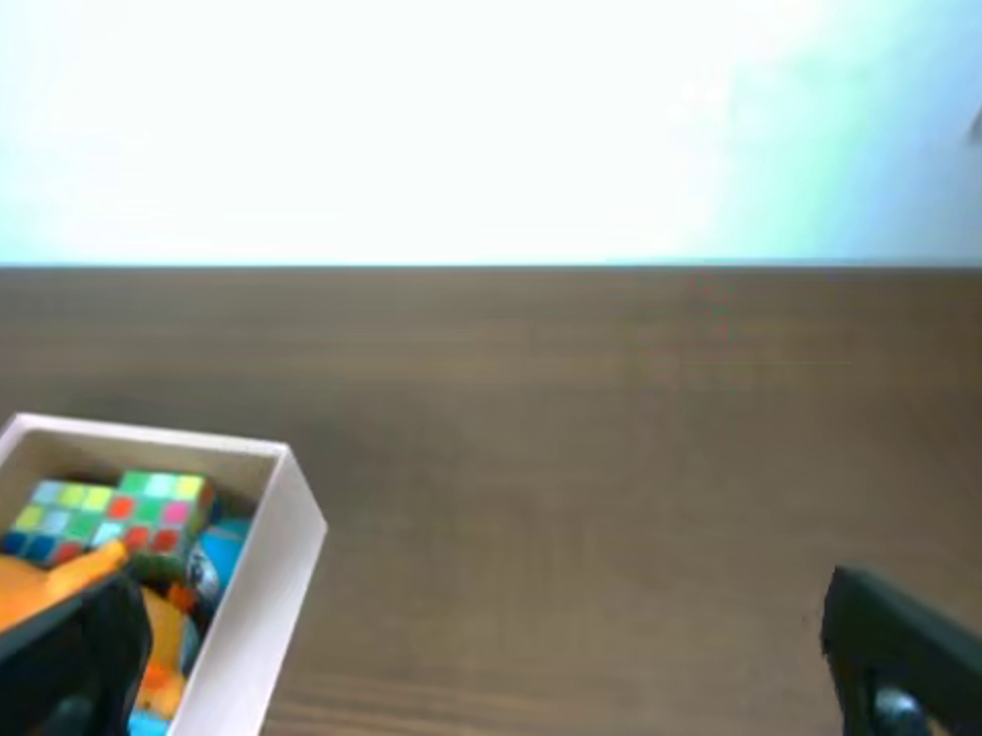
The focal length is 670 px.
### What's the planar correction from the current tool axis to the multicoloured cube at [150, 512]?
Go 20 centimetres to the left and 19 centimetres down.

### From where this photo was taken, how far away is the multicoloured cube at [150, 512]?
I'd estimate 42 centimetres.

